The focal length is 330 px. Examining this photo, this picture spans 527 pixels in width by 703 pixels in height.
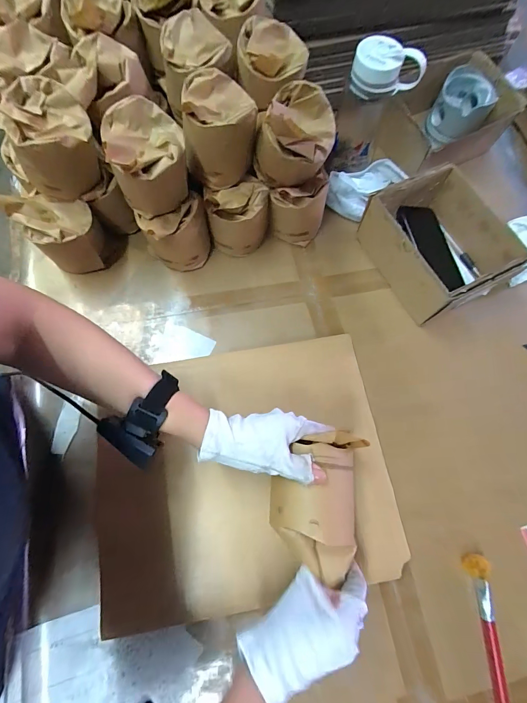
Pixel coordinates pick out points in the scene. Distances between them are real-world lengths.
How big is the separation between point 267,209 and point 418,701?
0.645 m

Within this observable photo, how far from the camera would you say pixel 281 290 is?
21.02 inches

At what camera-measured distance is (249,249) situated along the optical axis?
53.8cm

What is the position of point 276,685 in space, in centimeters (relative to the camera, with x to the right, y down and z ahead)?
(1.1, 28.1, 27.4)

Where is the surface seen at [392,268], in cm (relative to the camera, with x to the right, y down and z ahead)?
(19.9, -12.8, 50.1)

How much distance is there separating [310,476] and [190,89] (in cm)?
46.2

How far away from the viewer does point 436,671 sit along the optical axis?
38.3 cm

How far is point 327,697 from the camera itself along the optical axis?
37.8 centimetres

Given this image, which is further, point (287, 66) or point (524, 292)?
point (524, 292)

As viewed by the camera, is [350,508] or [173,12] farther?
[173,12]

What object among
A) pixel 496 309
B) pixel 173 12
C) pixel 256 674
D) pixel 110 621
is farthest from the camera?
pixel 496 309

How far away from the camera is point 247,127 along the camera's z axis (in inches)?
15.65

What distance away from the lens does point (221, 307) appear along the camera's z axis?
0.519m

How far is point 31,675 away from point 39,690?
18mm

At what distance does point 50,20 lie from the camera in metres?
0.424

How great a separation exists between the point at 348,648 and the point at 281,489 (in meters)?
0.144

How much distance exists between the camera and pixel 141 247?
550 millimetres

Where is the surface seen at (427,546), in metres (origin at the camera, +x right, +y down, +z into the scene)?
(0.210, 0.249, 0.415)

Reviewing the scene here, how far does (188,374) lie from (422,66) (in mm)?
515

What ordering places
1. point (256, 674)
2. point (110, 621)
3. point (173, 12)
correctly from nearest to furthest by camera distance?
point (256, 674)
point (110, 621)
point (173, 12)

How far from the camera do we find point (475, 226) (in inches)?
20.09

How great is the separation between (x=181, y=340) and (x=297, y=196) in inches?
10.74

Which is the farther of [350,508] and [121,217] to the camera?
[121,217]
